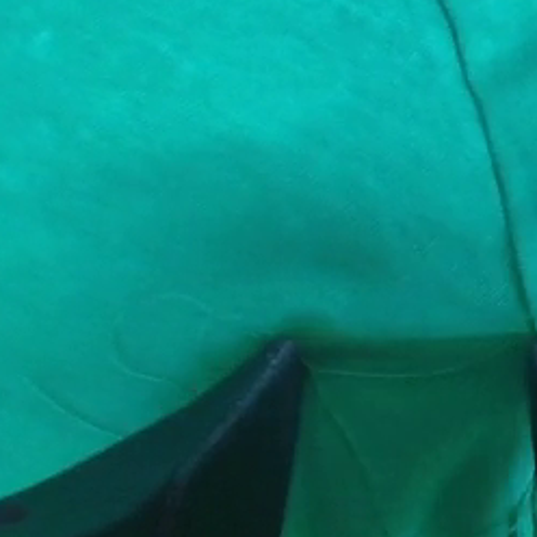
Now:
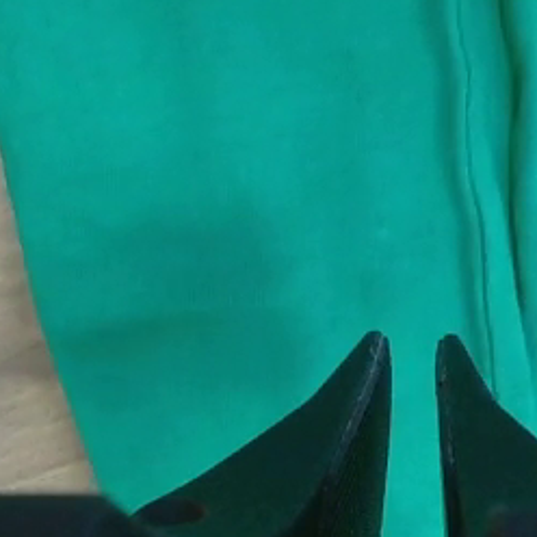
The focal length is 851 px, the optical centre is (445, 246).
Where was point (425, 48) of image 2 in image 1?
out of view
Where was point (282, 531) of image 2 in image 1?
on the gripper
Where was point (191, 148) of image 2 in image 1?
out of view
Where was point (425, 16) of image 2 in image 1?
out of view
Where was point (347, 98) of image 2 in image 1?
out of view
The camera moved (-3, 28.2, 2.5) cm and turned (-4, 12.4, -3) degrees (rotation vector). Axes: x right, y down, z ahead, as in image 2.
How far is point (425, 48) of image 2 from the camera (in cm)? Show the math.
In image 1: out of view, so can't triangulate
Estimated depth ≈ 19.1 cm
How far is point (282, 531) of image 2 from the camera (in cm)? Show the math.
In image 1: it moves with the camera, so can't triangulate
Estimated depth ≈ 6.7 cm
